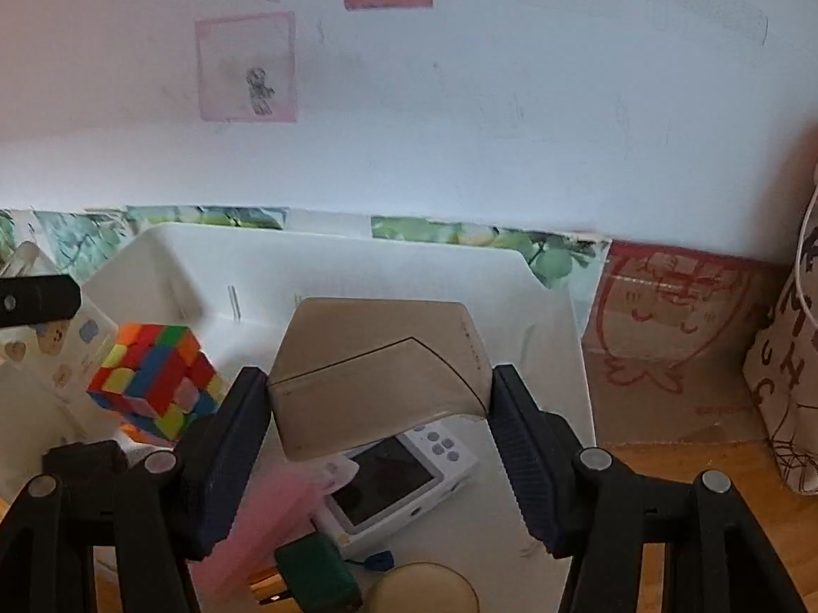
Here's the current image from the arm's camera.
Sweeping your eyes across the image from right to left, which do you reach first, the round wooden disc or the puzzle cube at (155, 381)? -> the round wooden disc
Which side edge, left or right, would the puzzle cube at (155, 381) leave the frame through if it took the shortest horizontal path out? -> left
